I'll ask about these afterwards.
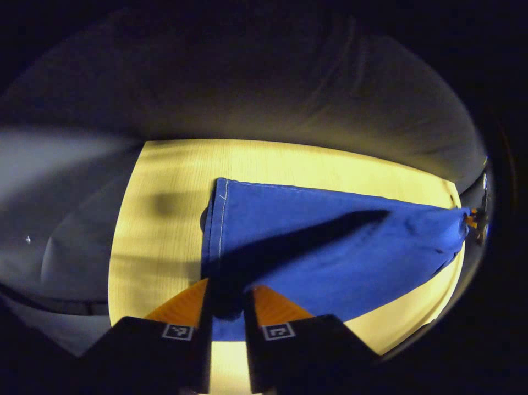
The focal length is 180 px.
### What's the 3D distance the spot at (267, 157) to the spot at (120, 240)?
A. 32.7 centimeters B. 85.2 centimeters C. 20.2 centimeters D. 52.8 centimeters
C.

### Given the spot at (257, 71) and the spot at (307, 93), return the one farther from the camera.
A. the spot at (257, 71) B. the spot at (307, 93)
B.

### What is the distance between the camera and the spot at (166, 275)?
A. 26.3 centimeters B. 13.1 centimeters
B.

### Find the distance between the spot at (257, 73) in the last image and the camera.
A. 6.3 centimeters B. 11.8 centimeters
B.

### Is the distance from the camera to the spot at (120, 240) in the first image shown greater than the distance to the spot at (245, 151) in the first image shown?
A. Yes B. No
B.

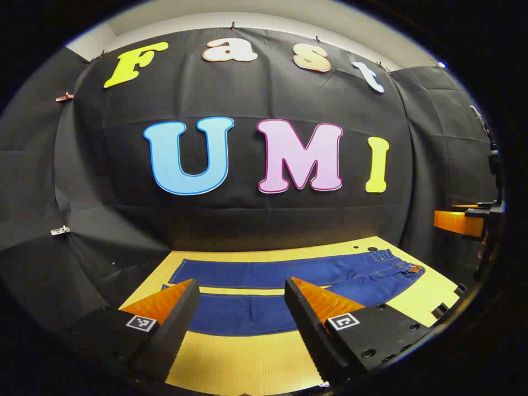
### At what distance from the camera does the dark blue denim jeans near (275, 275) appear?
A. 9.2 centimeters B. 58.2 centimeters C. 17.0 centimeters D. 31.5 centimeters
B.

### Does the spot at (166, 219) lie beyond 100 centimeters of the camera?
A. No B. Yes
A.

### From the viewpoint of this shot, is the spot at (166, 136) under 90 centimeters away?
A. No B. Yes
B.

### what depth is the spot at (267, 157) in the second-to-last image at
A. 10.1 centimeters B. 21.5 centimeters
B.

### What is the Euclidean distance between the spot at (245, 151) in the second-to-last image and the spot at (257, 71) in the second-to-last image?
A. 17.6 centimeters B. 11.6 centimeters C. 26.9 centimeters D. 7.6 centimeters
B.

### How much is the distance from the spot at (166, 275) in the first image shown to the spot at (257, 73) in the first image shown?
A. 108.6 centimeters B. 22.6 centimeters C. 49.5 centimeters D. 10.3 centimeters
B.

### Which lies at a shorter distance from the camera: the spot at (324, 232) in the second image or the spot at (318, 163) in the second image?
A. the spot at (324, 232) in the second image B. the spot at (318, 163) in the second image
B.

